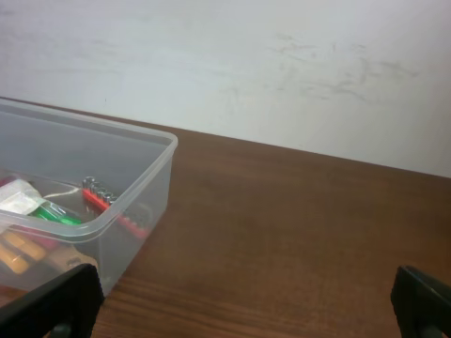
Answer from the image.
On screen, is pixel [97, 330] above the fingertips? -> no
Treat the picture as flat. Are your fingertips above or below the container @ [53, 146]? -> below
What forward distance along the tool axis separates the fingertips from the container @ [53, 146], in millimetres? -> roughly 296 mm
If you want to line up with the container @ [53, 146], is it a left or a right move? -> left
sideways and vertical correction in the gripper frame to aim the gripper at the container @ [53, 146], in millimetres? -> left: 250 mm / down: 67 mm
